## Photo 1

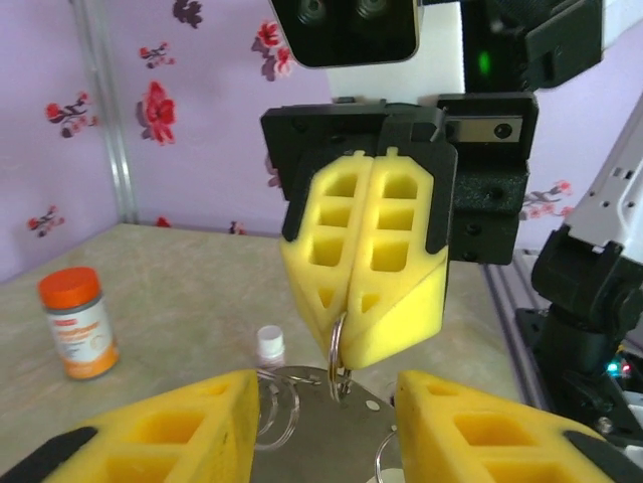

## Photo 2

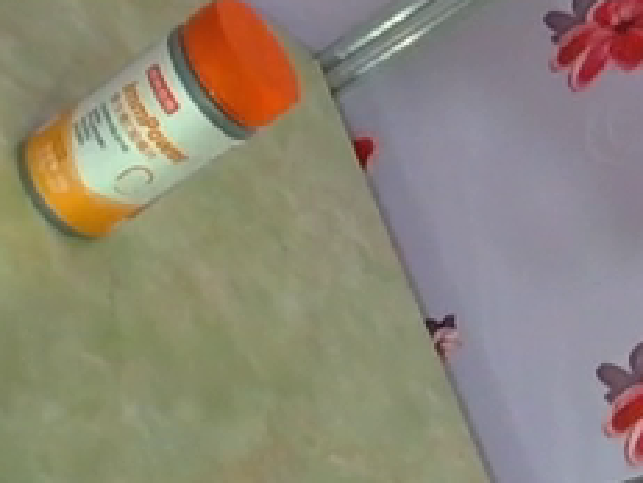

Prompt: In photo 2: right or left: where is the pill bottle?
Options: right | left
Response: left

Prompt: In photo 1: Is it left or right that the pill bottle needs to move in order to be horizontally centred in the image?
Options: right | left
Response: right

